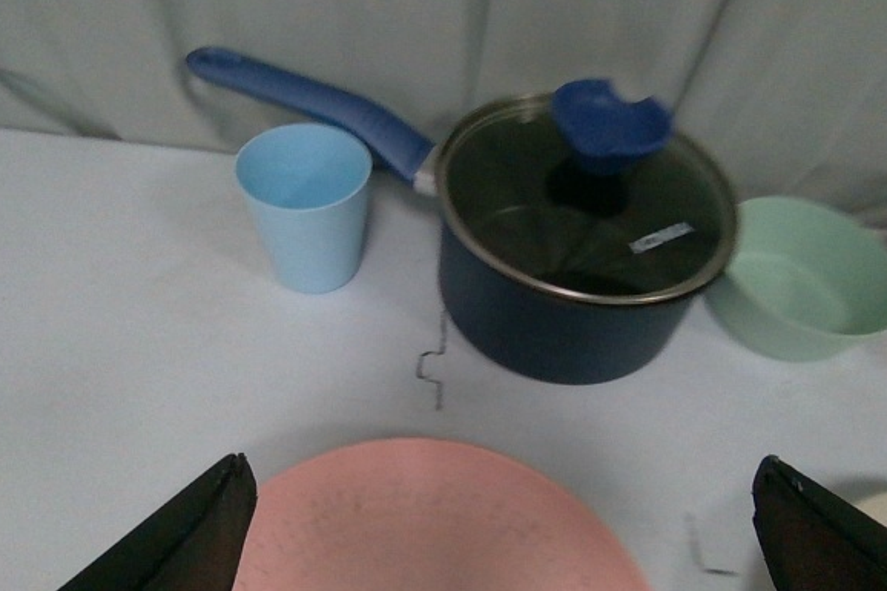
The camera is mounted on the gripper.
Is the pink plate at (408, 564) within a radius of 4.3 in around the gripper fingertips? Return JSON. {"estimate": false}
